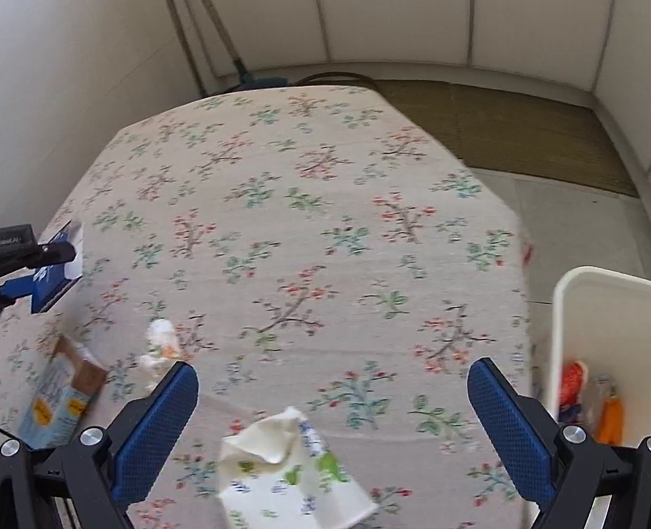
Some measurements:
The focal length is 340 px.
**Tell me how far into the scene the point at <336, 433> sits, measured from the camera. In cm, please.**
19.6 centimetres

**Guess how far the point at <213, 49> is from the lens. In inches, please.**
34.2 inches

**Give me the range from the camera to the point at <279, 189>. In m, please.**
0.320 metres

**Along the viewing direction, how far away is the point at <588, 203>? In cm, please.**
56.3 centimetres

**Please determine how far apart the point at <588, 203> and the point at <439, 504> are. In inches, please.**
27.8 inches

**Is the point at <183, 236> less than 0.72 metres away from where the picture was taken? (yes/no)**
Yes

